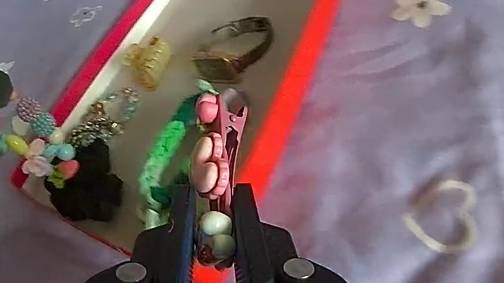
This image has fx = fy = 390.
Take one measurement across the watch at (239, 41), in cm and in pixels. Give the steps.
Real size ≈ 6.7 cm
Edges: (203, 78), (263, 17)
Size in pixels = √((263 - 203)² + (78 - 17)²) = 86 px
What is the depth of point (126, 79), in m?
0.35
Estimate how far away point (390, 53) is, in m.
0.23
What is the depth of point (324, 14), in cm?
24.9
